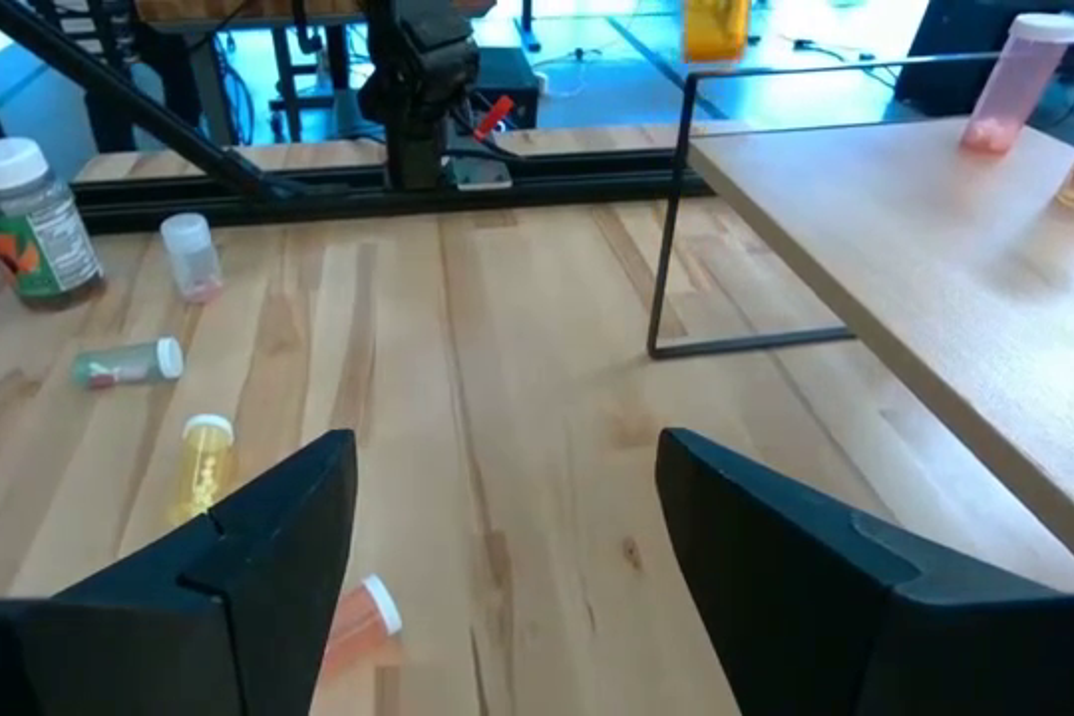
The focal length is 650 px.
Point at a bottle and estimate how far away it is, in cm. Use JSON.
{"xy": [20, 201], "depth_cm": 43.1}
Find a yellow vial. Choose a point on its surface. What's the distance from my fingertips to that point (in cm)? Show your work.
Where the fingertips would meet: at (523, 460), depth ≈ 10.9 cm
Yellow vial: at (207, 468), depth ≈ 34.9 cm
Forward = object depth - fingertip depth = 34.9 - 10.9 = 24.0 cm
Right of the fingertips ≈ -14.8 cm
Down from the fingertips ≈ 4.5 cm
Distance = sqrt(forward^2 + right^2 + down^2) = sqrt(24.0^2 + (-14.8)^2 + 4.5^2) = 28.6 cm
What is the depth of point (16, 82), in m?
3.21
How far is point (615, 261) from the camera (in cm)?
52.4
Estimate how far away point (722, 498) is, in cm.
8.6
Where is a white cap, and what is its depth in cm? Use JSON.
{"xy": [2, 162], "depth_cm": 42.2}
